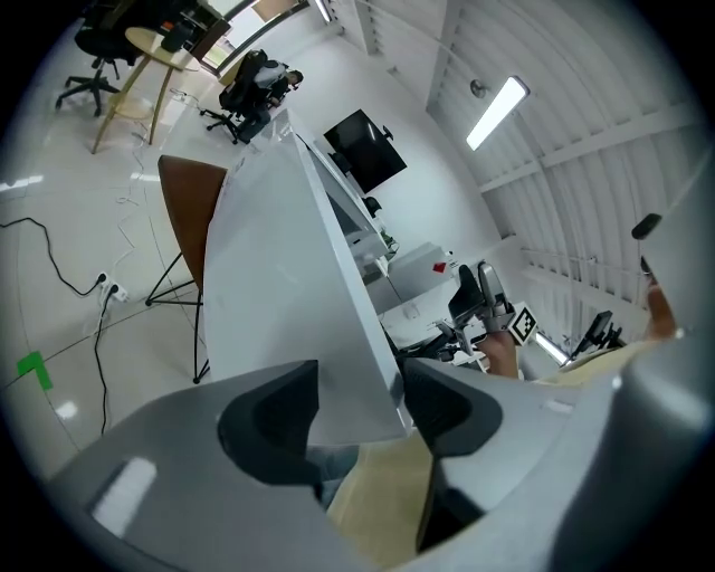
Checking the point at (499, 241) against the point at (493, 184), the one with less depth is the point at (493, 184).
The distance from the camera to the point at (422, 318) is 2.75 m.
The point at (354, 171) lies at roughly 2.12 m from the camera.
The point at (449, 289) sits 2.57 m from the camera.
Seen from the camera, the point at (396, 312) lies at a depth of 2.78 m.
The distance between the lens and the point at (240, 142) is 1.68 m.
